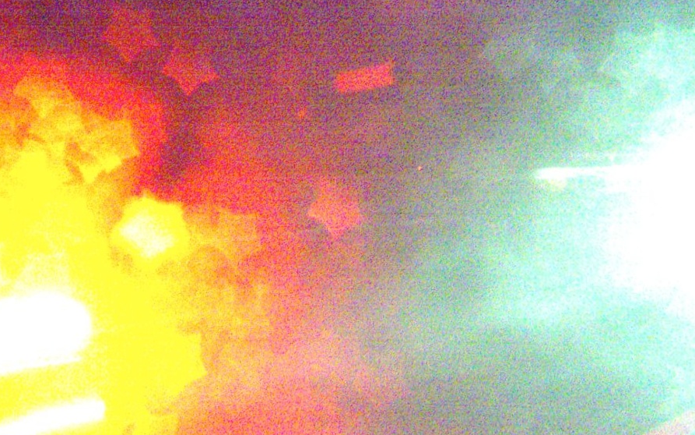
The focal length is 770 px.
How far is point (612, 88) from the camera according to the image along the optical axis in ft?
167

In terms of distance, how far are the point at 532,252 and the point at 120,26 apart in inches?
939

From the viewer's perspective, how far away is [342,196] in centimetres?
2434

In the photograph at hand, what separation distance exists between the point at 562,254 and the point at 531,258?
705 millimetres

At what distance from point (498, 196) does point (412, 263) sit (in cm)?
1233

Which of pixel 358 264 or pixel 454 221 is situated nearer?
pixel 358 264

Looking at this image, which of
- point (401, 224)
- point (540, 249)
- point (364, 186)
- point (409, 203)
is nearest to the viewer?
point (540, 249)

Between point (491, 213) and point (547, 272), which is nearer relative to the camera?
point (547, 272)

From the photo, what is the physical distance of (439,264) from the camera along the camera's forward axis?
384 inches

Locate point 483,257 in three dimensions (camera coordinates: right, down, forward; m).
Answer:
(1.71, 0.48, 10.47)

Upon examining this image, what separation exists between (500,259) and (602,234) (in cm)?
409

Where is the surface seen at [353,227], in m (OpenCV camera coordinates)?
(0.08, 0.16, 13.79)

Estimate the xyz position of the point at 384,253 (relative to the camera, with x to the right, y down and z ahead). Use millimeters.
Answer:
(459, 449, 10570)

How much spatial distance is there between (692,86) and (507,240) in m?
39.4

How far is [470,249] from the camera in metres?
11.2

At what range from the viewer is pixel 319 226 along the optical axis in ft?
44.4

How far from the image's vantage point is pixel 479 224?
14.6 meters

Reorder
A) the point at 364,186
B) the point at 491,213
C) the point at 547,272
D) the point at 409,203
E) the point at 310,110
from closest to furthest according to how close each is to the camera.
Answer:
the point at 310,110 → the point at 547,272 → the point at 491,213 → the point at 409,203 → the point at 364,186

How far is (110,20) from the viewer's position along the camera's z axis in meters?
29.7

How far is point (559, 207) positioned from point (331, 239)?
821cm

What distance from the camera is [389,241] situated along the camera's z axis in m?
11.9

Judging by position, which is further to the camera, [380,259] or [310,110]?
[380,259]

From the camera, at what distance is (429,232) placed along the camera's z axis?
12.9 metres
